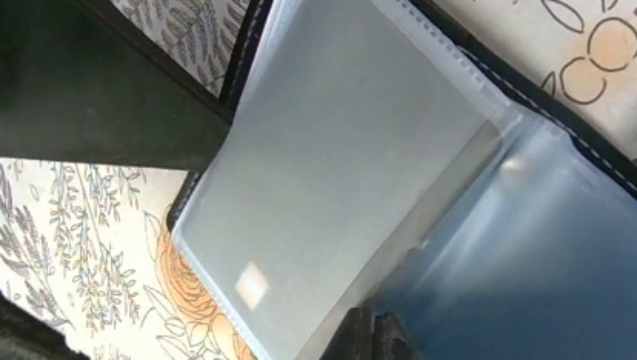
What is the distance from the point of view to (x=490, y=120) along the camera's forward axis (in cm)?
12.2

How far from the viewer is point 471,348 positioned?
0.13 m

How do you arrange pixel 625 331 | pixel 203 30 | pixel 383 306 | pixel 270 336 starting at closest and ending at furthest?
pixel 625 331, pixel 383 306, pixel 270 336, pixel 203 30

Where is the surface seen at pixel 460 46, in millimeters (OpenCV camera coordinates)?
(28, -26, 132)

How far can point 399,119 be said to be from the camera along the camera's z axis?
0.14 m

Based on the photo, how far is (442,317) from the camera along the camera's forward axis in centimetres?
13.3

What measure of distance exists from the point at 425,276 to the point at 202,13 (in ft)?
0.34

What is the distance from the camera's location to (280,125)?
0.16 meters

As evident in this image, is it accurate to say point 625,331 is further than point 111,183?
No

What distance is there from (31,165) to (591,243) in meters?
0.23

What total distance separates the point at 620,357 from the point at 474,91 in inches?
2.15

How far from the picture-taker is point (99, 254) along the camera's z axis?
0.802 ft

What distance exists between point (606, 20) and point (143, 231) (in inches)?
6.25

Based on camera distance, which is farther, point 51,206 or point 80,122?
point 51,206

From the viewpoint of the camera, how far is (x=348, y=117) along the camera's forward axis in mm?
144

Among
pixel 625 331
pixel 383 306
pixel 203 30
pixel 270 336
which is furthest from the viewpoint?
pixel 203 30

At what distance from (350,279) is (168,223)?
3.30 inches

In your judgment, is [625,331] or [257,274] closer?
[625,331]

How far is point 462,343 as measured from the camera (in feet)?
0.42

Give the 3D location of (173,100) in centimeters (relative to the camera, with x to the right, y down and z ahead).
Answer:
(-3.5, -1.9, 16.9)

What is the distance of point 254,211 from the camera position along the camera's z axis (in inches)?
6.52

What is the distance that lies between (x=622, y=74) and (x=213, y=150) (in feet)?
0.33

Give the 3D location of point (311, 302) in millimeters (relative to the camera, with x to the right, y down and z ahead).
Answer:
(-1, 29, 154)
